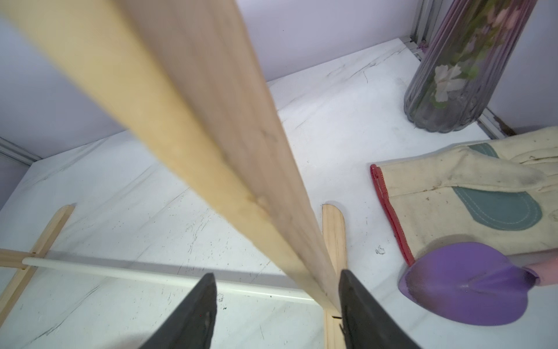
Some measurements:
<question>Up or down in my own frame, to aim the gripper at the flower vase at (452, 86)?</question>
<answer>up</answer>
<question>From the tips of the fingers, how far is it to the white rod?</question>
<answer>around 18.3 centimeters</answer>
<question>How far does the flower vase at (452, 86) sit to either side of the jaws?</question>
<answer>right: 22.6 centimeters</answer>
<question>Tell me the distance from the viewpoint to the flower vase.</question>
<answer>around 25.1 centimeters</answer>
